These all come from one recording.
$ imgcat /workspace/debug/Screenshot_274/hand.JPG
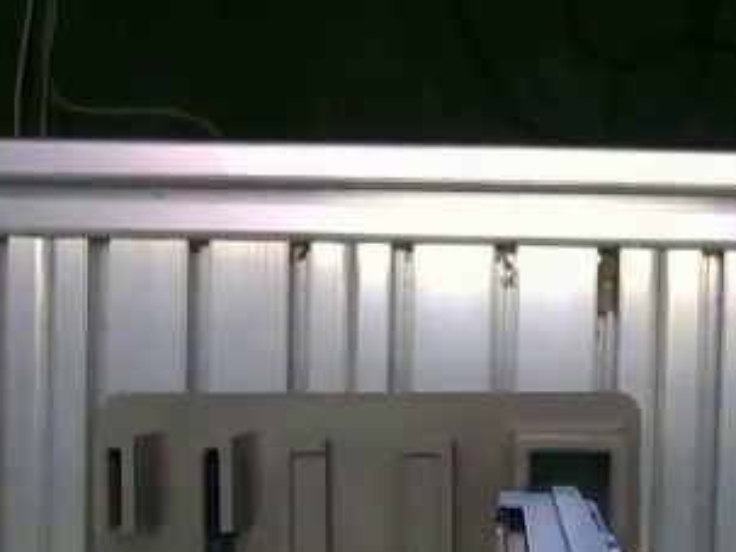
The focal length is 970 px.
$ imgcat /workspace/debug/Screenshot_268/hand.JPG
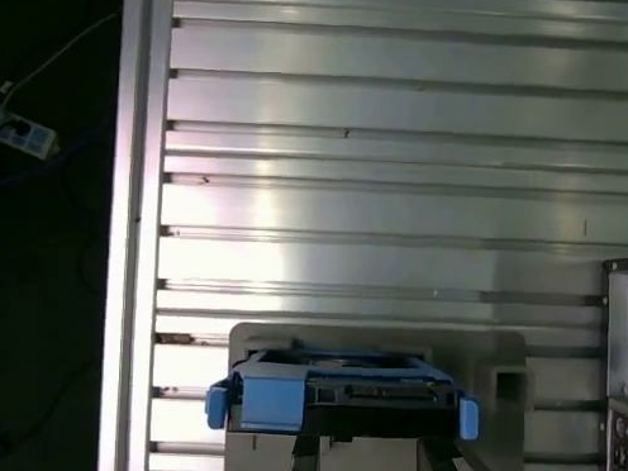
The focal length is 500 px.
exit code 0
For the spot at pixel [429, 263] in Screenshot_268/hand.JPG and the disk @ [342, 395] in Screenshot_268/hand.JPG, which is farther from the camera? spot at pixel [429, 263] in Screenshot_268/hand.JPG
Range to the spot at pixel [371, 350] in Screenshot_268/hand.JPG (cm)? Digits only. 35.8
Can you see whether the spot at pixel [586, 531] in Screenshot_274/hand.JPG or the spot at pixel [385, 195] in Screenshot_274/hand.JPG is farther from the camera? spot at pixel [385, 195] in Screenshot_274/hand.JPG
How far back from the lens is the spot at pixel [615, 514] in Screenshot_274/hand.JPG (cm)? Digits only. 31.5
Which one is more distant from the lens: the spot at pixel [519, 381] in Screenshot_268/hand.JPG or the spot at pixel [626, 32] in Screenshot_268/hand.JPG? spot at pixel [626, 32] in Screenshot_268/hand.JPG
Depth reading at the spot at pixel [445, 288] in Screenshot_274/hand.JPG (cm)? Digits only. 37.6
